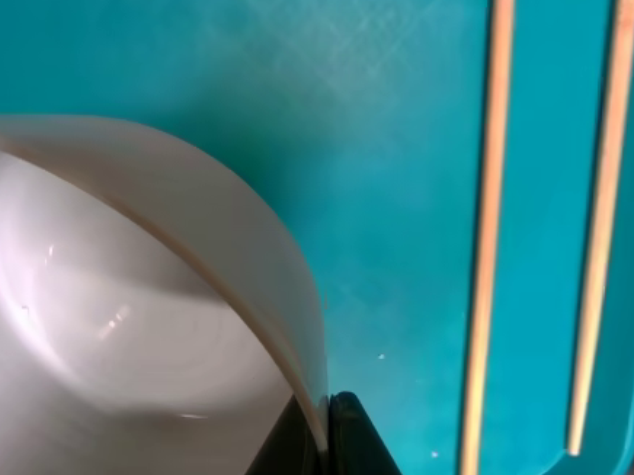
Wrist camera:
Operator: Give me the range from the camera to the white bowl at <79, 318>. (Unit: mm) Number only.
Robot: 144
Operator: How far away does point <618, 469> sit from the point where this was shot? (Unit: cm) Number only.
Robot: 18.8
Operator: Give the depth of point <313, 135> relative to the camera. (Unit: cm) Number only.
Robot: 16.4
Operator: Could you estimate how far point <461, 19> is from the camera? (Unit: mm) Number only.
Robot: 160
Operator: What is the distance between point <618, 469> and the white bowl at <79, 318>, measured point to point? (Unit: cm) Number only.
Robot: 21.3
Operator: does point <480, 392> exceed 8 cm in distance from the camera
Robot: yes
